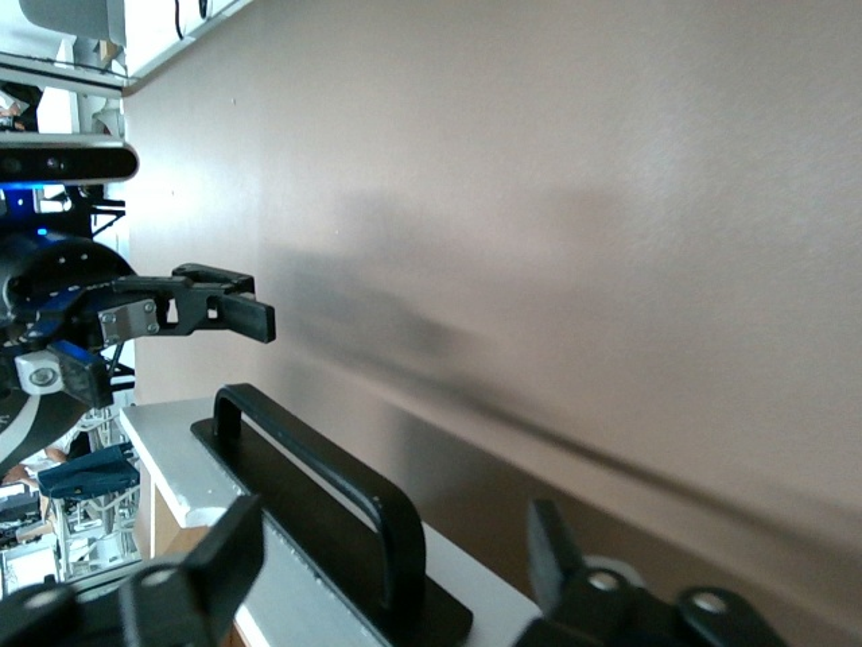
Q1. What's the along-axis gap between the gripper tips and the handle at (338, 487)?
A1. Something like 1.2 cm.

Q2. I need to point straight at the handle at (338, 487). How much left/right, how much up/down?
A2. Translate 2.1 cm left and 0.4 cm up.

